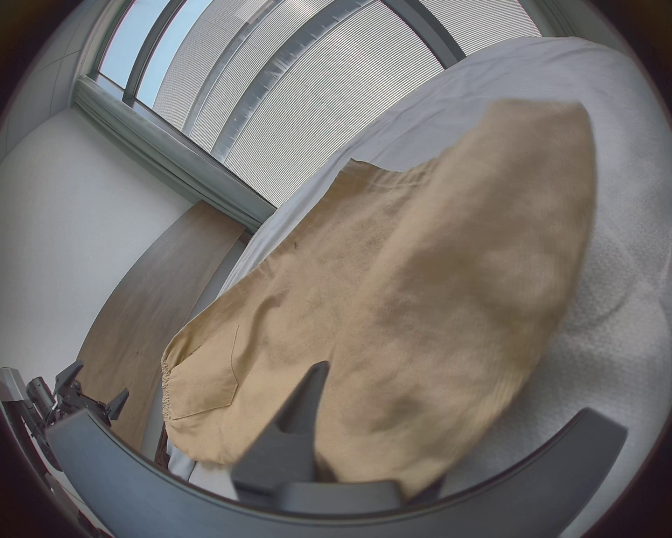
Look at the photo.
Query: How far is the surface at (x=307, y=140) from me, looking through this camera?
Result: The surface at (x=307, y=140) appears at a camera distance of 86.9 centimetres.
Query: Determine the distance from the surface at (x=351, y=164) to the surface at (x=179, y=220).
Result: Between the surface at (x=351, y=164) and the surface at (x=179, y=220), the distance is 119.5 centimetres.
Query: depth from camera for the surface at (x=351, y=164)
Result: The distance from the camera to the surface at (x=351, y=164) is 19.6 centimetres.
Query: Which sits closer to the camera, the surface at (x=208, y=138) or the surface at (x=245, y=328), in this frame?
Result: Weighing the surface at (x=208, y=138) against the surface at (x=245, y=328) for camera distance, the nearer is the surface at (x=245, y=328).
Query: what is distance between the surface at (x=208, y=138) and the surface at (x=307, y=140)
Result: The vector from the surface at (x=208, y=138) to the surface at (x=307, y=140) has a length of 69.6 centimetres.
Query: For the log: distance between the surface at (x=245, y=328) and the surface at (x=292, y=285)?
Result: From the surface at (x=245, y=328) to the surface at (x=292, y=285) it is 8.2 centimetres.
